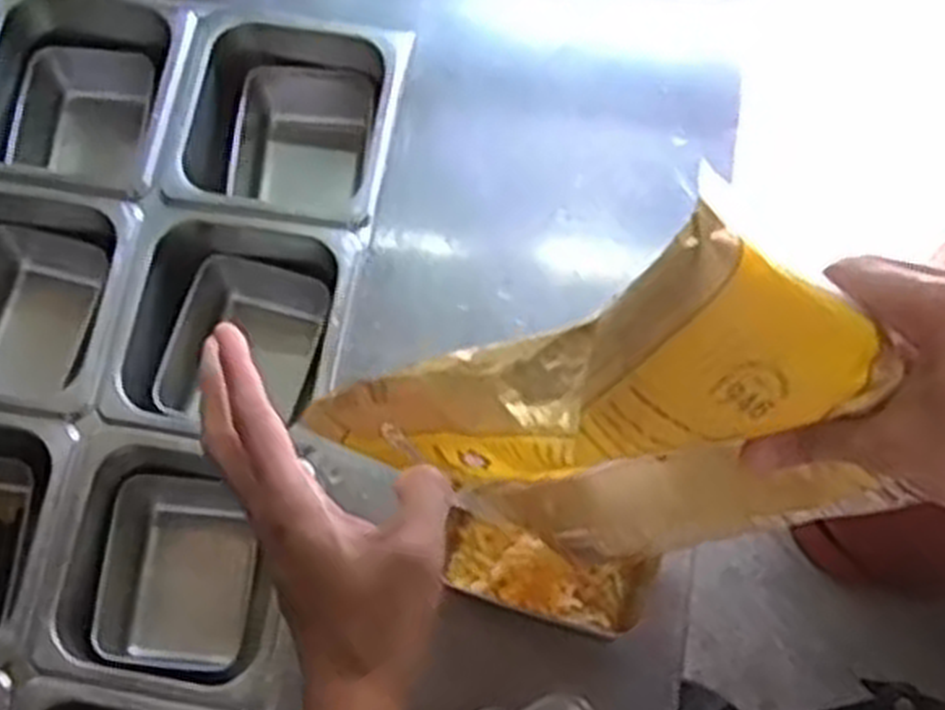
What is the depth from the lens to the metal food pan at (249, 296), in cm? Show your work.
Edges: (133, 321), (328, 321)
Physical size parallel to the image plane ≈ 15.1 cm
Size in pixels = 328 - 133 = 195 px
Focal length ≈ 1100 px
Depth = focal length × physical size / size in pixels = 1100 × 15.1 / 195 = 85.2 cm
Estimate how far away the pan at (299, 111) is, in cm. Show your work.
Edges: (193, 100), (388, 135)
Physical size parallel to the image plane ≈ 16.0 cm
Size in pixels = √((388 - 193)² + (135 - 100)²) = 198 px
Depth = focal length × physical size / size in pixels = 1100 × 16.0 / 198 = 88.9 cm
